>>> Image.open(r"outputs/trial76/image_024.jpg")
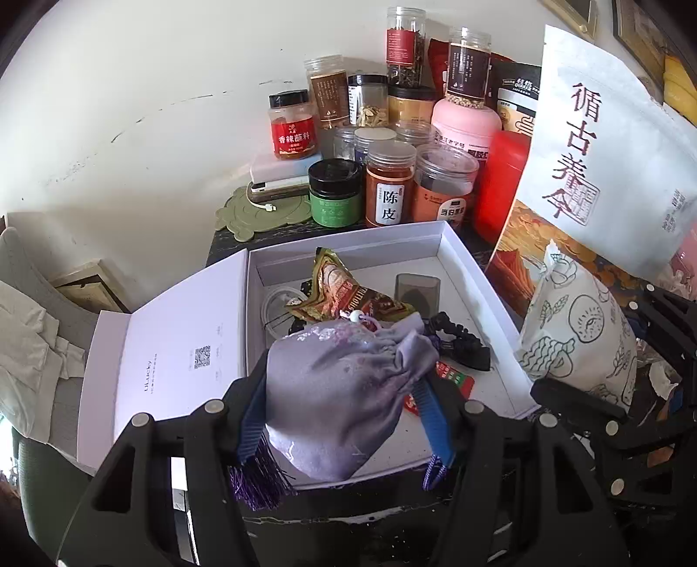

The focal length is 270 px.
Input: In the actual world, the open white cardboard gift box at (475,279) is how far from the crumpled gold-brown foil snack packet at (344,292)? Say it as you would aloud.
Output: five inches
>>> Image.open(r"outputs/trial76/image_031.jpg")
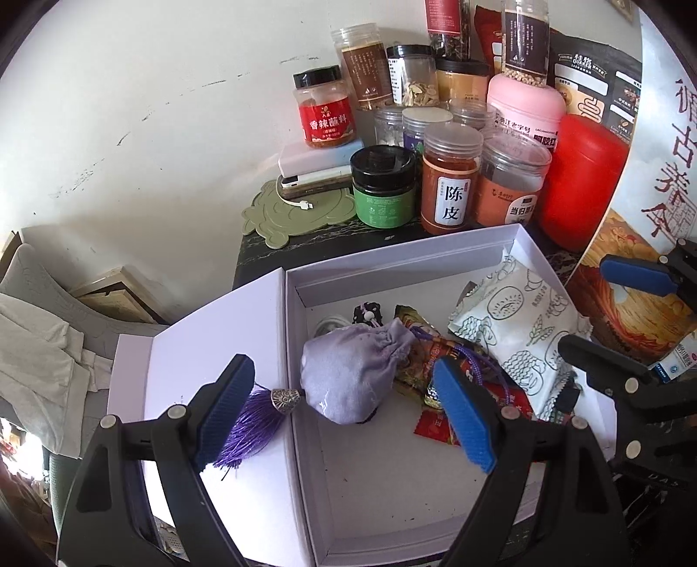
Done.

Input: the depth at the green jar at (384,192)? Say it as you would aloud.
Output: eleven inches
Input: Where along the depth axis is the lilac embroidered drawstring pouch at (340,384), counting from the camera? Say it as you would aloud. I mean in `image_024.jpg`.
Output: three inches
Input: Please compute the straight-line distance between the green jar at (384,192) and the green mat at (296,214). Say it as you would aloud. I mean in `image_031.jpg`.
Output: five inches
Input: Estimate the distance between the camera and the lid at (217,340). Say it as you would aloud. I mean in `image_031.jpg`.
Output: eight inches
